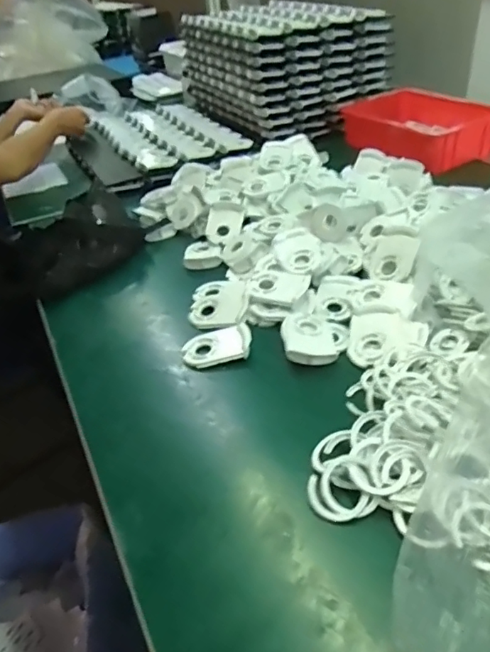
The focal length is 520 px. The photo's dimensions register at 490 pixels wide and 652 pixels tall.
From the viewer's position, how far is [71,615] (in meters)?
1.123

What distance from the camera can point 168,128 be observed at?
4.514 feet

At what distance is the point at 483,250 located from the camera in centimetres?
59.4

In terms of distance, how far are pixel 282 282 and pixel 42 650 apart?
97.7 cm

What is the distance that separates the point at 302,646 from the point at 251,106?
1136 millimetres

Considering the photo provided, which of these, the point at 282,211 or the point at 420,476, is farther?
the point at 282,211

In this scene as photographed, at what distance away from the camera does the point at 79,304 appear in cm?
77.4

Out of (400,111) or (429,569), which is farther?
(400,111)

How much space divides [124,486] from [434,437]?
0.292 meters

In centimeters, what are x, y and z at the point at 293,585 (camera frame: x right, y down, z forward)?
(3.8, 20.2, 40.3)

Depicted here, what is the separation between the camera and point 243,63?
1179 mm

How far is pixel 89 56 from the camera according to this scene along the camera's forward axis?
2.403m

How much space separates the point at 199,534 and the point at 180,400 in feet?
0.554

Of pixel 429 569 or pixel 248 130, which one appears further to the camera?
pixel 248 130

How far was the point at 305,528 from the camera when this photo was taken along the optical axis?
0.439 meters

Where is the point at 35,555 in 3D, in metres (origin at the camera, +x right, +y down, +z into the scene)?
(-0.496, 0.546, 1.230)

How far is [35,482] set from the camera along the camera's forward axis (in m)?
1.863

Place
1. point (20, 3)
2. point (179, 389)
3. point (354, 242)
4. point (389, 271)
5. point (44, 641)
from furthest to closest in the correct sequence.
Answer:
point (20, 3) > point (44, 641) > point (354, 242) > point (389, 271) > point (179, 389)

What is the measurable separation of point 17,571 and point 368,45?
1501 millimetres

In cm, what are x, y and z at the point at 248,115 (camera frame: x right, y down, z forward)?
(1.0, -51.5, 126.9)

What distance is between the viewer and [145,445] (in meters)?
0.534

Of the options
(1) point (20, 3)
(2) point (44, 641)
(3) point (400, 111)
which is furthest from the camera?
(1) point (20, 3)

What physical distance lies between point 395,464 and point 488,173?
84.4cm
